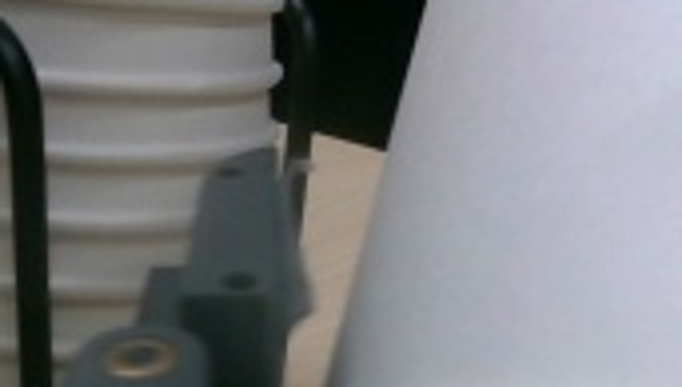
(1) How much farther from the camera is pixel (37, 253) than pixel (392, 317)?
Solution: 0.081 m
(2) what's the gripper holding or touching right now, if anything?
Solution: can't tell for sure, maybe the white ribbed thing
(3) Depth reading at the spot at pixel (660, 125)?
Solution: 0.071 m
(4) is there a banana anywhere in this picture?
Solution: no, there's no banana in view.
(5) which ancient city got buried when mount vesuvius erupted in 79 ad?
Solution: pompeii was buried by that eruption, along with nearby towns like herculaneum.
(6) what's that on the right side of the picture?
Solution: a plain, smooth white surface
